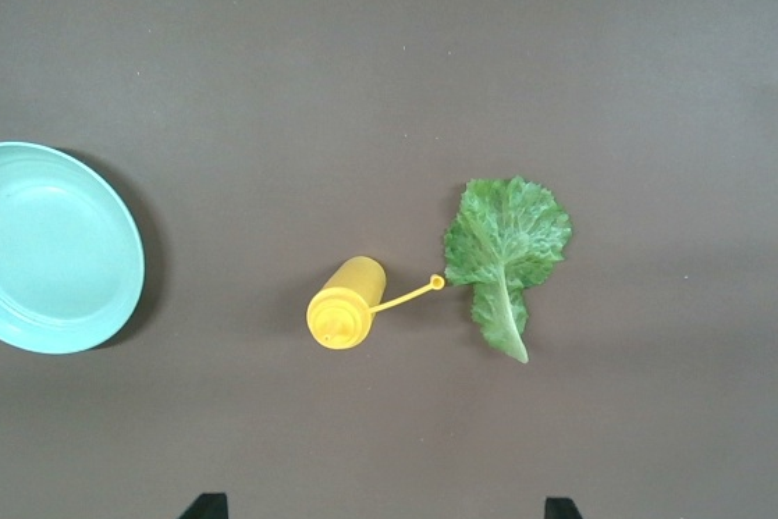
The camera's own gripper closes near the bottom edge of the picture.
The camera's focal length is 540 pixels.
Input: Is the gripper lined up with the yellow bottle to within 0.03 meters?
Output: Nope
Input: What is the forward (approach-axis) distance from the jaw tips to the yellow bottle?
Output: Approx. 0.22 meters.
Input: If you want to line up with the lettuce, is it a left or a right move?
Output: That's right.
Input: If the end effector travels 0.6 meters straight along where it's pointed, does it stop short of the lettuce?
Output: Nope
